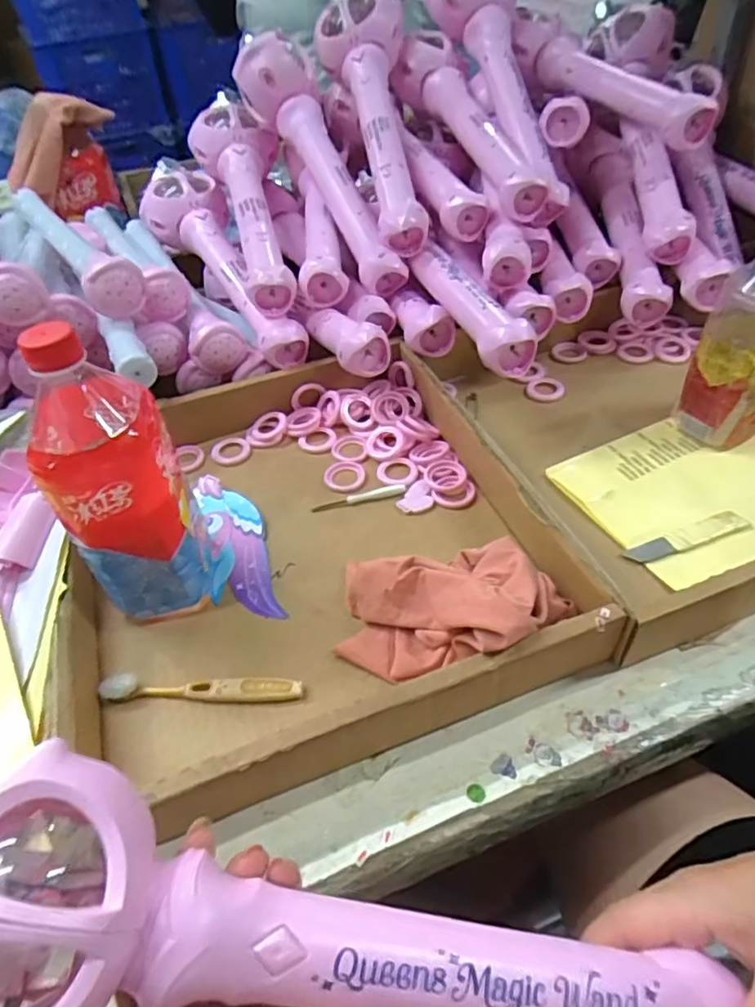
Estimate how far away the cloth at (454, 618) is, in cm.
41.9
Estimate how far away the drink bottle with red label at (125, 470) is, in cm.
42.2
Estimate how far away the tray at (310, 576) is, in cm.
48.8
